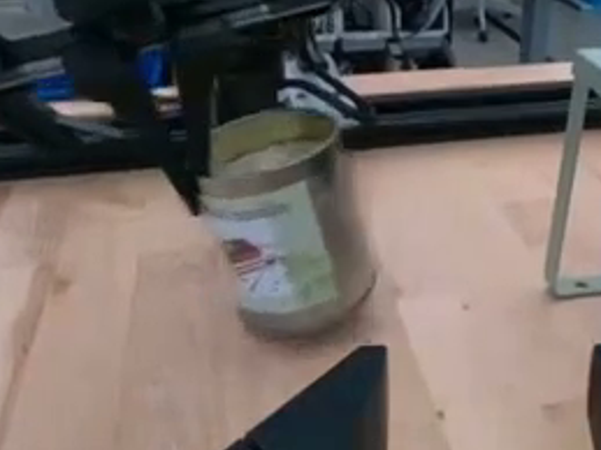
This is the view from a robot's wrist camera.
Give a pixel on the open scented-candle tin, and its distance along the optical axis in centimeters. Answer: x=284, y=221, 34.7cm
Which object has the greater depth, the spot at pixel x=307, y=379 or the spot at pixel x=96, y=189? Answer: spot at pixel x=96, y=189
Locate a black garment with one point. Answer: not in this picture
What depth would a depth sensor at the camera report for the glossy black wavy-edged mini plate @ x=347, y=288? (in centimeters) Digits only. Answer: not found
